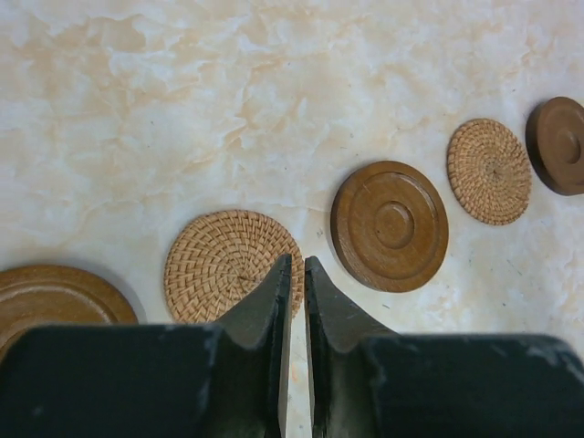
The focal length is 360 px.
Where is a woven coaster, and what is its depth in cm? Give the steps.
Position in the image: (489, 173)
Edge pixels: (489, 119), (489, 224)
Apparent size = 224 − 119 = 105 px
Actual size ≈ 10.6 cm
Distance = focal length × actual size / apparent size = 360 × 10.6 / 105 = 36.3 cm
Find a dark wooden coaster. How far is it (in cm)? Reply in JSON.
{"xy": [41, 294], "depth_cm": 20.4}
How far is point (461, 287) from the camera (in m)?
0.32
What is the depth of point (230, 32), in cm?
27.6
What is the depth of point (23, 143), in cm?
21.9
